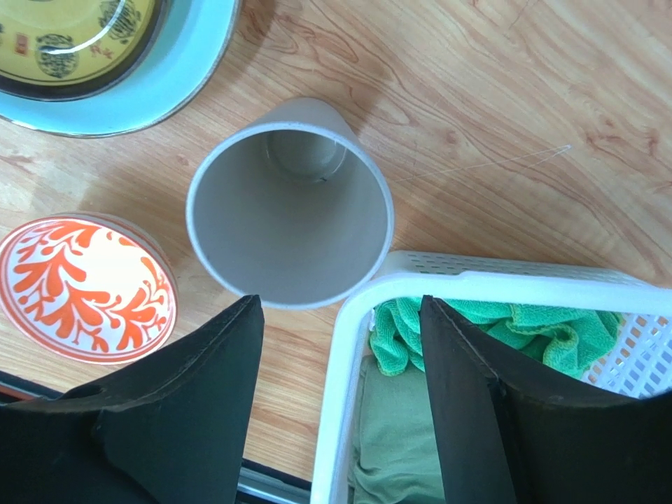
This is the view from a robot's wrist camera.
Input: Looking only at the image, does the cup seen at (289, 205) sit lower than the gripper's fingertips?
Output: no
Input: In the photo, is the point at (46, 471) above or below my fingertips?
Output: below
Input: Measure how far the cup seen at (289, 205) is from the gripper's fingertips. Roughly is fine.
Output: 15 centimetres
